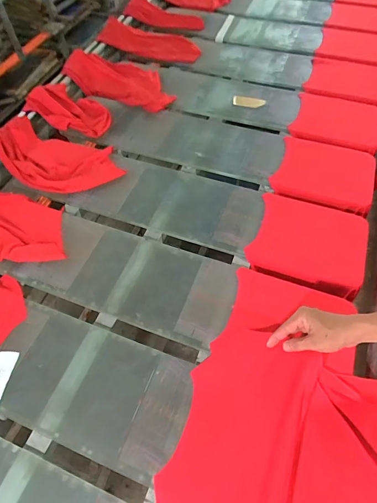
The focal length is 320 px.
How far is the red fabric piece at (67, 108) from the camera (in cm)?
99.7
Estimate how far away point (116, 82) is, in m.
1.028
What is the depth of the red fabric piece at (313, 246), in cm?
74.7
